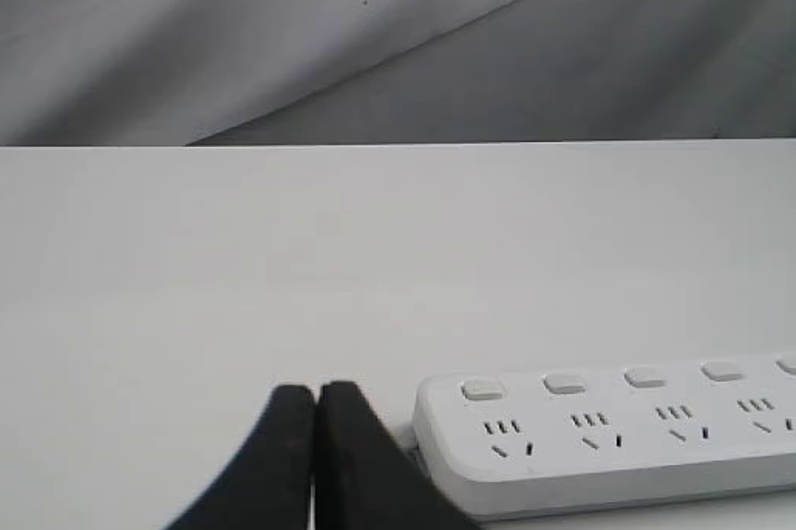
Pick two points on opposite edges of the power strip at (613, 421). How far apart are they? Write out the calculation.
Physical size ≈ 6.3 cm
Edge pixels: (610, 370), (619, 506)
Size in the image = √((619 − 610)² + (506 − 370)²) = 136 px
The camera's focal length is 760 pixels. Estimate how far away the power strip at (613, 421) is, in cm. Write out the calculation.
Depth = focal length × physical size / size in the image = 760 × 6.3 / 136 = 35.2 cm
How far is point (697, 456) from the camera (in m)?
0.32
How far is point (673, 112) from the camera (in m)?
1.03
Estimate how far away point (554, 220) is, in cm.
55.5
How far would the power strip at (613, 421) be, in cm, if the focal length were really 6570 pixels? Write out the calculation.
Depth = focal length × physical size / size in the image = 6570 × 6.3 / 136 = 304.3 cm
